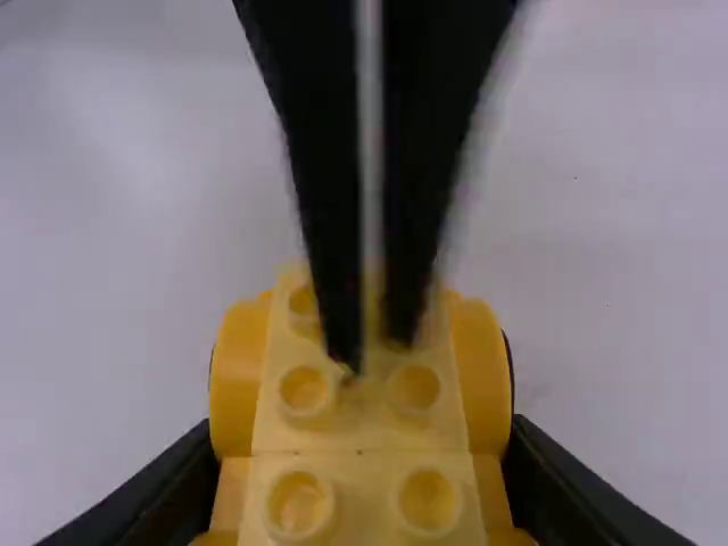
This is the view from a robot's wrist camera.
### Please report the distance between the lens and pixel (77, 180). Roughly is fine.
17 centimetres

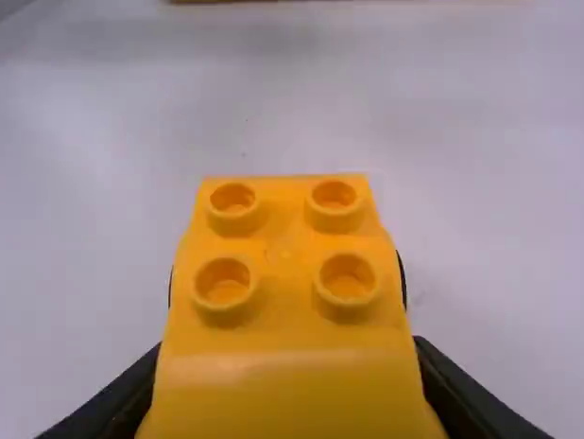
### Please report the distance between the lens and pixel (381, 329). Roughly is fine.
6 centimetres

